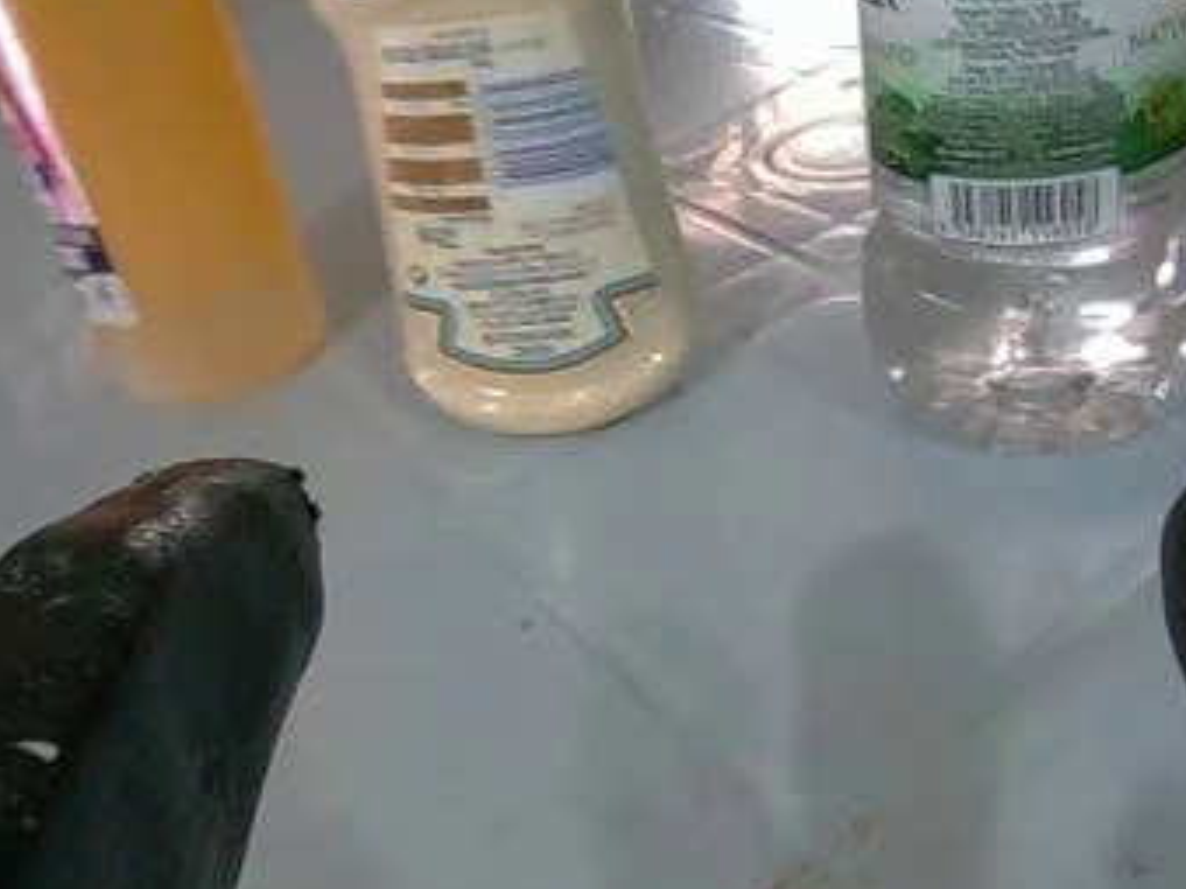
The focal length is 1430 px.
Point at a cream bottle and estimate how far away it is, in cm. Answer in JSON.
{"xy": [488, 71], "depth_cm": 24.9}
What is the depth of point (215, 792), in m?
0.083
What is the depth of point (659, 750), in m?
0.211
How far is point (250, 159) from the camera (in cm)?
31.7
